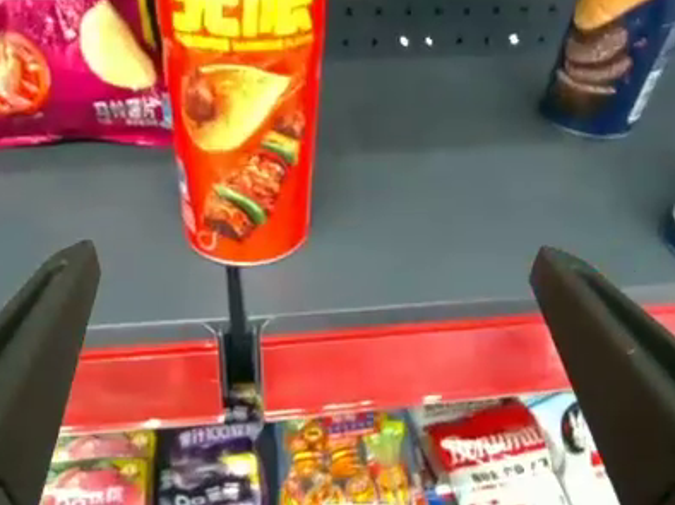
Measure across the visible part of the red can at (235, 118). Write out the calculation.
True size ~ 6.1 cm
Opposite edges: (173, 118), (316, 118)
Apparent size = 316 - 173 = 143 px
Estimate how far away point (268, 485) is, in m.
0.616
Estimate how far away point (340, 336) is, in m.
0.250
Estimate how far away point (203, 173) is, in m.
0.251
